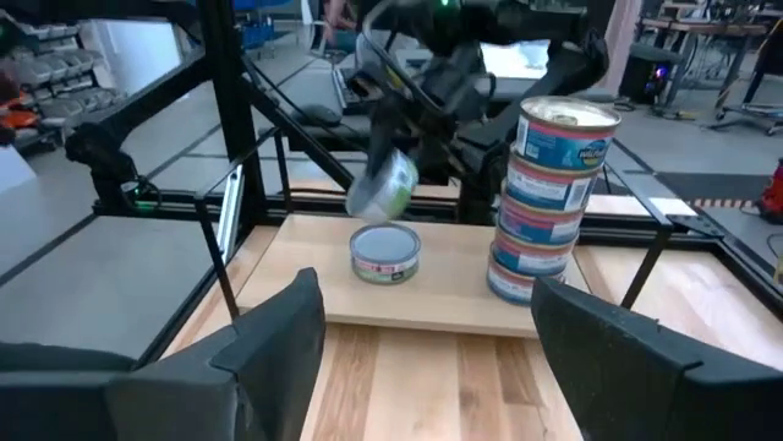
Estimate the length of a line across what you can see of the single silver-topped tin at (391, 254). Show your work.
Actual size ≈ 8.0 cm
Opposite edges: (350, 254), (420, 254)
Size in pixels = 420 - 350 = 70 px
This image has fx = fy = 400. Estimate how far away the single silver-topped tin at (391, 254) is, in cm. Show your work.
Distance = focal length * actual size / size in pixels = 400 * 8.0 / 70 = 45.7 cm
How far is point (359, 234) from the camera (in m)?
0.469
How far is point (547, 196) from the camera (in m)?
0.363
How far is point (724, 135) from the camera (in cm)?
393.5
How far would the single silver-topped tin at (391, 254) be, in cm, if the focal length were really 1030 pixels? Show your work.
Distance = focal length * actual size / size in pixels = 1030 * 8.0 / 70 = 117.7 cm
